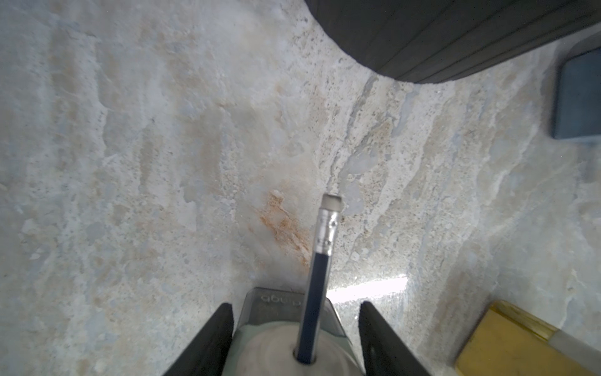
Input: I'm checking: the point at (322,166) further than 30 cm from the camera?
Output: No.
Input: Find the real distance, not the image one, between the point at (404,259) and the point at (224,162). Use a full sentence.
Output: As the crow flies, the point at (404,259) to the point at (224,162) is 13.5 cm.
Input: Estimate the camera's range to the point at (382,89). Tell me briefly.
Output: The depth of the point at (382,89) is 13.6 cm.
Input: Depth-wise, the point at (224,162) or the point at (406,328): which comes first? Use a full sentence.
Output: Depth-wise, of the point at (224,162) and the point at (406,328), the nearer is the point at (224,162).
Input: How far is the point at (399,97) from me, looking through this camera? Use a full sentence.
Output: Seen from the camera, the point at (399,97) lies at a depth of 13.8 cm.
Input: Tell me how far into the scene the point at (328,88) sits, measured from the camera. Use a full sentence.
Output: The point at (328,88) has a depth from the camera of 13.2 cm.
